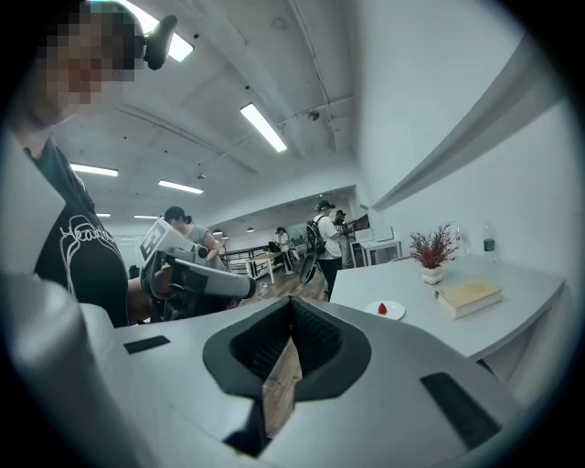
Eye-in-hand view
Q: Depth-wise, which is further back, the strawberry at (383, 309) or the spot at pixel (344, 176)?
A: the spot at pixel (344, 176)
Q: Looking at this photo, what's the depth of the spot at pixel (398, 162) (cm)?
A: 112.8 cm
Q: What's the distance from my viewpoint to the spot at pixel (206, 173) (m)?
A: 3.555 m
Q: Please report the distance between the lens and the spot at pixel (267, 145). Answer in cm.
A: 292.4 cm
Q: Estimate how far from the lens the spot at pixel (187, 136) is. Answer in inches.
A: 79.0 in
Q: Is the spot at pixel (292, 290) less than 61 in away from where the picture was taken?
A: no
